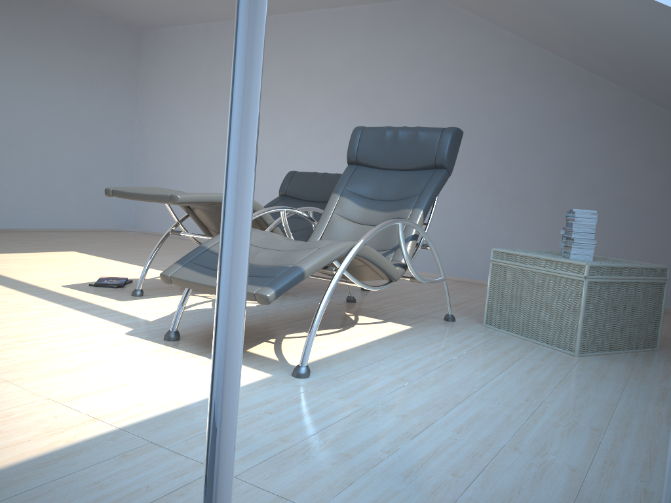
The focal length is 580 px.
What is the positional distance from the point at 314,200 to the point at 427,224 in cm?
145

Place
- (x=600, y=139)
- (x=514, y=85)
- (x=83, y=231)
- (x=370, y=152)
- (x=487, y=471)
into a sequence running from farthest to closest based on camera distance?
(x=83, y=231), (x=514, y=85), (x=600, y=139), (x=370, y=152), (x=487, y=471)

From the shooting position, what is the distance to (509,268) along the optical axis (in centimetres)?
361

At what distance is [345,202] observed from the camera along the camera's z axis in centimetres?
368

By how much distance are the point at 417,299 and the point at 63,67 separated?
574cm

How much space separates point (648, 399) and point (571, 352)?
70 centimetres

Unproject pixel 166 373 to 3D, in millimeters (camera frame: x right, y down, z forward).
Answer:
(-666, 481, 2285)

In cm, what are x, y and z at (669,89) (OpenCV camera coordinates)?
(238, -116, 415)

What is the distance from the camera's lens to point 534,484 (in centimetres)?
161

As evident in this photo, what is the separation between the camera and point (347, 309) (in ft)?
13.0

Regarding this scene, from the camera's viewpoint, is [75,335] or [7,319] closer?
[75,335]

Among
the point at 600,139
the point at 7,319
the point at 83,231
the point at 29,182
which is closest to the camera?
the point at 7,319

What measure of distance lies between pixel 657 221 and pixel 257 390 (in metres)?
4.32

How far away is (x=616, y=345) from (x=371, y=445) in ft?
7.00

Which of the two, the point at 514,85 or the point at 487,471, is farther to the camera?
the point at 514,85

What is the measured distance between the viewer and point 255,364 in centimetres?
251

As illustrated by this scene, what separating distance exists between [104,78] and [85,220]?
6.48 feet

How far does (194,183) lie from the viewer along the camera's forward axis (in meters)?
7.99

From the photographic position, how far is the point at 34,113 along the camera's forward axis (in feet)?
23.7

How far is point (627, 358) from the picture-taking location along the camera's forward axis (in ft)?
10.5

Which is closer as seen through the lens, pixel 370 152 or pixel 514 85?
pixel 370 152

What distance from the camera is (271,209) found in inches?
130

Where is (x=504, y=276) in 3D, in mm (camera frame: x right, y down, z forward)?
(1060, 154, 3637)
